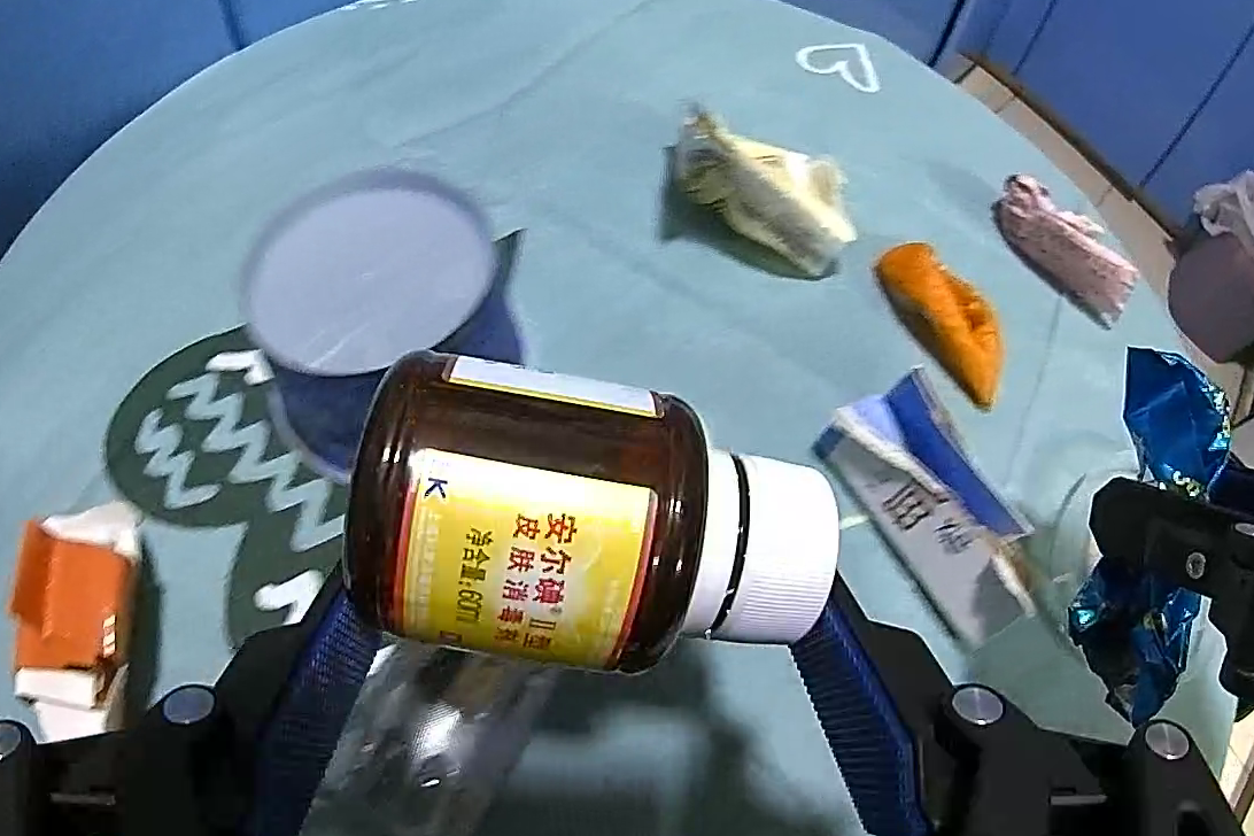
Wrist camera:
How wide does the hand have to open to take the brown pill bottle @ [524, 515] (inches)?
Approx. 1.5in
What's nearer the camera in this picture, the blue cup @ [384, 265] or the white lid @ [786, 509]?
The white lid
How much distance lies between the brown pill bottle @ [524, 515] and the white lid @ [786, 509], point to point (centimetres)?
Approx. 3.7cm
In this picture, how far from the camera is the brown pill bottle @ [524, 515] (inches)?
Approx. 3.4in
